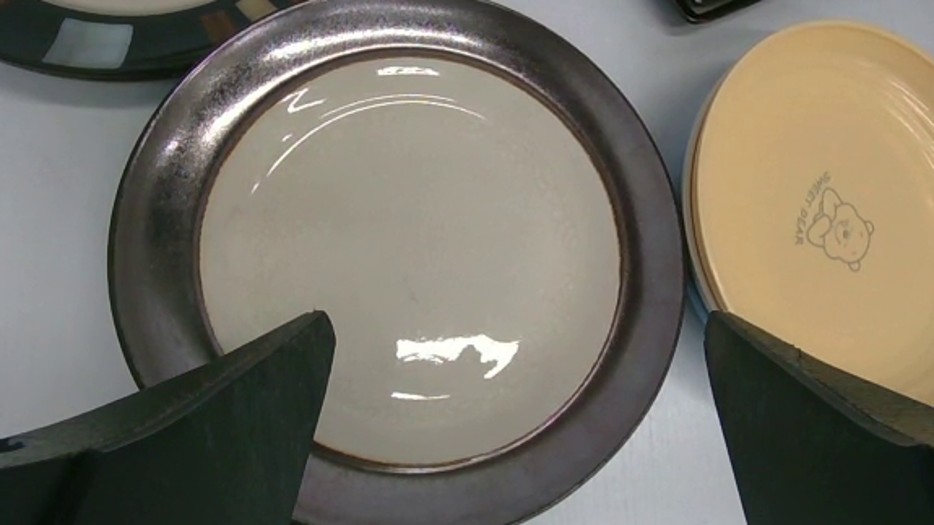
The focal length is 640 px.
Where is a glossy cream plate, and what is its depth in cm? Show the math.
Position in the image: (410, 199)
Edges: (267, 111), (564, 404)
Size in pixels = √((564 − 267)² + (404 − 111)²) = 417 px
True size ≈ 17.0 cm
Depth = focal length × true size ÷ size in pixels = 640 × 17.0 ÷ 417 = 26.1 cm
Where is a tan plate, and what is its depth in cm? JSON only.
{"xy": [861, 212], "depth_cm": 32.6}
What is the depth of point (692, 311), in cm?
31.1
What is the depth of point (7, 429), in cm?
23.8
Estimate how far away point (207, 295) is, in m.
0.24
